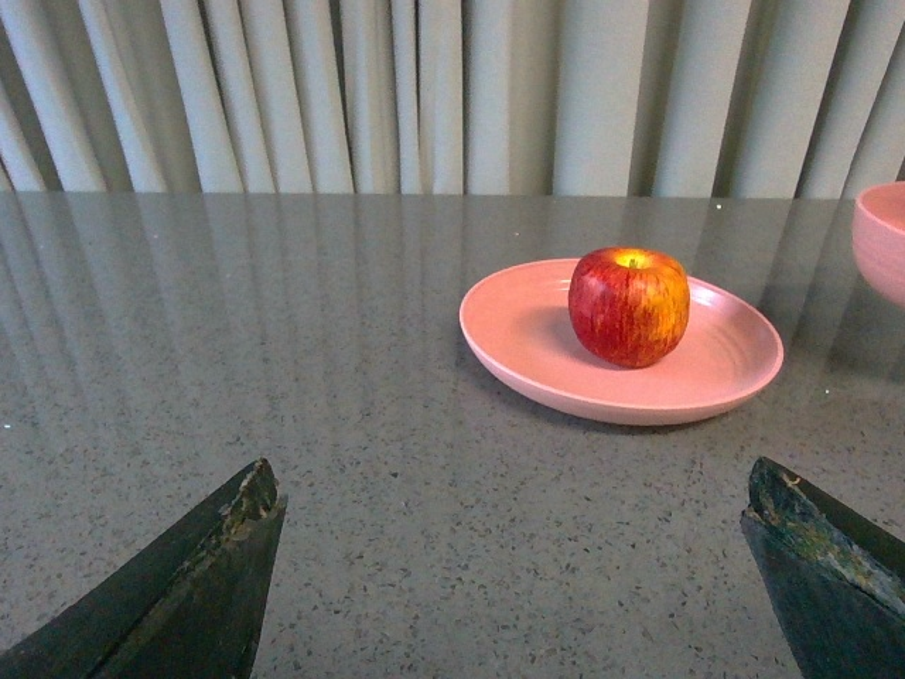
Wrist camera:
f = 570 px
<question>I'm curious how wide the apple is.</question>
<answer>Around 0.068 metres</answer>
<question>For the shallow pink plate at (514, 314) and the apple, which is farther from the camera?</question>
<answer>The shallow pink plate</answer>
